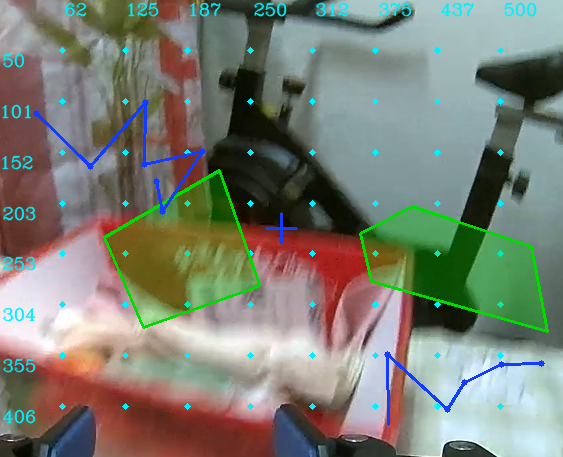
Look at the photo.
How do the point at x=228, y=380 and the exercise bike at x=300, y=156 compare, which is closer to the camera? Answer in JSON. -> {"value": "point at x=228, y=380"}
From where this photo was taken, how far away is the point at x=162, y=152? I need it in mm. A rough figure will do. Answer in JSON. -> {"value_mm": 1012}
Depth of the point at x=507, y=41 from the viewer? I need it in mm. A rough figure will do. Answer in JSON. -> {"value_mm": 1057}
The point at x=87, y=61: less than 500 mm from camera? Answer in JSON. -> {"value": false}
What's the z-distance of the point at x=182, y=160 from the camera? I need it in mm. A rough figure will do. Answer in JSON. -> {"value_mm": 1065}
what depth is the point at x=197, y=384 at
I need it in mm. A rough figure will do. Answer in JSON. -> {"value_mm": 330}
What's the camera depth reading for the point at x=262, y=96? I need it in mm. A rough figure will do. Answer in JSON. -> {"value_mm": 1148}
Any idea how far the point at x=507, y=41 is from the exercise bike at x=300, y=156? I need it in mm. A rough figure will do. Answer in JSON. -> {"value_mm": 604}
